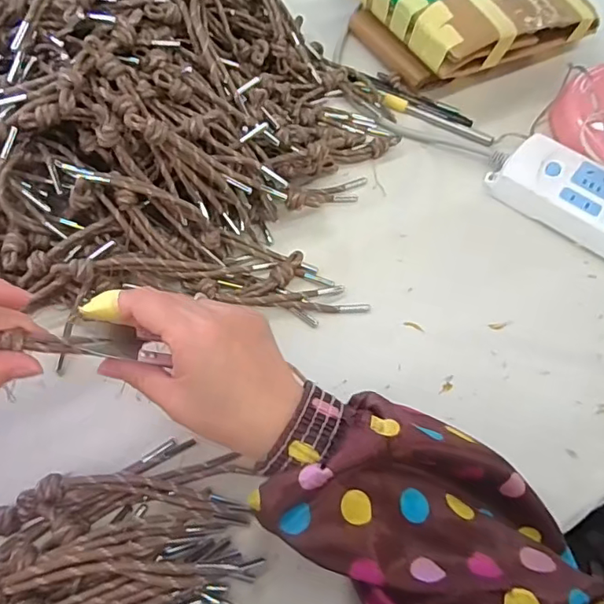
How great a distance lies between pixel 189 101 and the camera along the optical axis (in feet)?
1.30

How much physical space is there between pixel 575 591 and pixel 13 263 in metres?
0.39

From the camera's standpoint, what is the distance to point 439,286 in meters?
0.44

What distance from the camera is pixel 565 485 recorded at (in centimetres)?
37.4

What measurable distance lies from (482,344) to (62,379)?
0.31m

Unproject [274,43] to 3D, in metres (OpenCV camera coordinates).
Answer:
(-0.027, -0.245, 0.488)

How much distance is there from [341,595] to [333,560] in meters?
0.06

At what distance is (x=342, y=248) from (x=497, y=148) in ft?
0.66

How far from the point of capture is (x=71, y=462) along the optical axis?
344mm

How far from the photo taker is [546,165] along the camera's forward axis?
49.0 cm

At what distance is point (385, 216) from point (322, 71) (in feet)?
0.57

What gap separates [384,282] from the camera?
1.435 ft

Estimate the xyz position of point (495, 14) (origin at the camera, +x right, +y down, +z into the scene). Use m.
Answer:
(0.180, -0.274, 0.512)

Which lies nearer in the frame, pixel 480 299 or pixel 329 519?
pixel 329 519

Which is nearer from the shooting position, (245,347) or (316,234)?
(245,347)

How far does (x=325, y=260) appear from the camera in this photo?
43.7 cm

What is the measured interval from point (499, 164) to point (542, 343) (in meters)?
0.18

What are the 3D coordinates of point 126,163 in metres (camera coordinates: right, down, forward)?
(-0.129, -0.101, 0.368)

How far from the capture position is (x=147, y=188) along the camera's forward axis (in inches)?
14.71

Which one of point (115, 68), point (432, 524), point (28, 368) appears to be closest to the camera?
point (28, 368)

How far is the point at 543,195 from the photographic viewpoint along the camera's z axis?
47.1cm

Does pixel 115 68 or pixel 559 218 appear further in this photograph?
pixel 559 218

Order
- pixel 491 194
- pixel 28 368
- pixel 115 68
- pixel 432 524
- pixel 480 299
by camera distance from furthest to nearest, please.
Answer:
pixel 491 194 → pixel 480 299 → pixel 115 68 → pixel 432 524 → pixel 28 368
